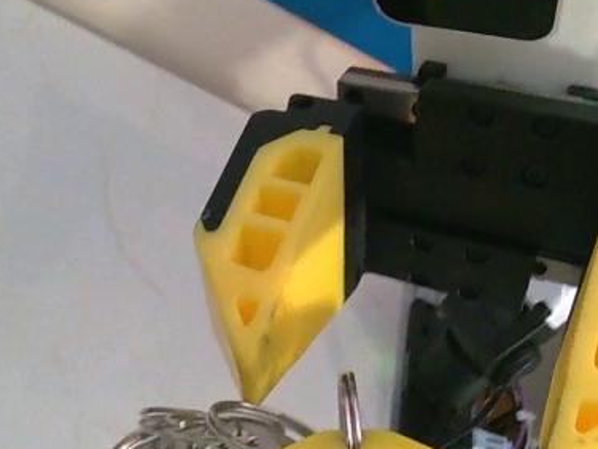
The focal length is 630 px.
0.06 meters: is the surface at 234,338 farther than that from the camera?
Yes.

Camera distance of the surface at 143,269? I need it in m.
0.542 meters.

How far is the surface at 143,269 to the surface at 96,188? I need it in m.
0.099 meters.

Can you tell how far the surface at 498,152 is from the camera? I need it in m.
0.159 meters.

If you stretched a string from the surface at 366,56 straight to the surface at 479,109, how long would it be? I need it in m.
0.601 meters.

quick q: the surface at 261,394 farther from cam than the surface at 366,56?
No.

